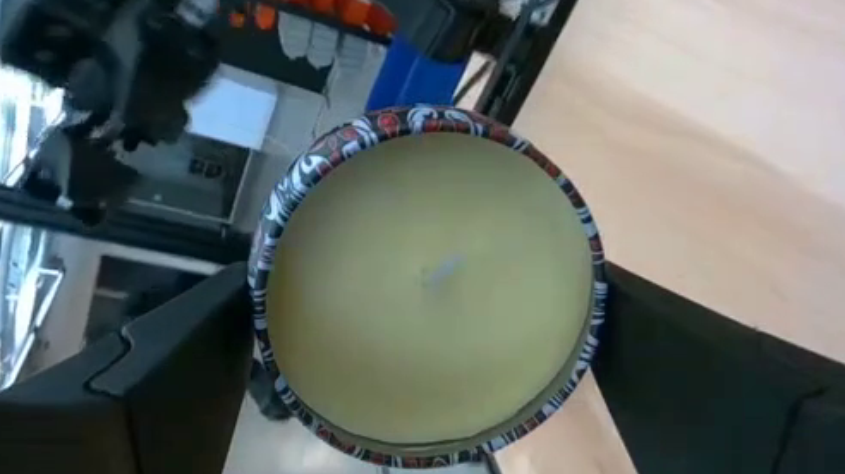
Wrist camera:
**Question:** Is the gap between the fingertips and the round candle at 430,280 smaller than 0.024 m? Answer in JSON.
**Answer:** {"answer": true}

